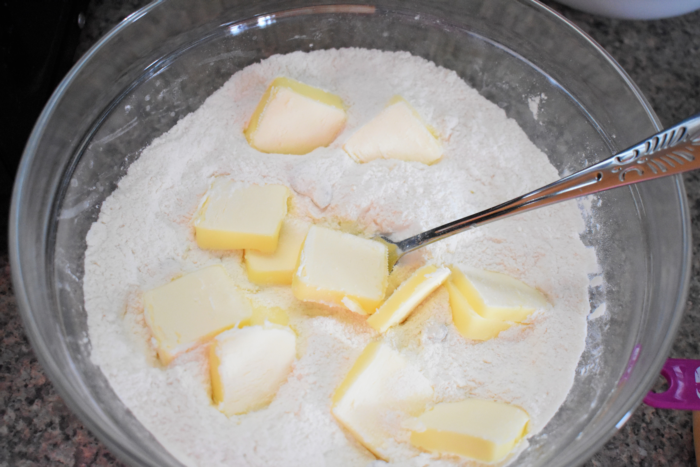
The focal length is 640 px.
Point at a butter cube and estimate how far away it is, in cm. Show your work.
Position in the image: (380, 398)
Edge pixels: (365, 446), (395, 351)
Size in pixels = sqrt((395 - 365)**2 + (446 - 351)**2) = 100 px
True size ~ 3.6 cm
Depth = focal length * true size / size in pixels = 640 * 3.6 / 100 = 23.0 cm
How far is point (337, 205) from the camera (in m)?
0.264
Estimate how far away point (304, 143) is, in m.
0.278
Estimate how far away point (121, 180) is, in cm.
26.1
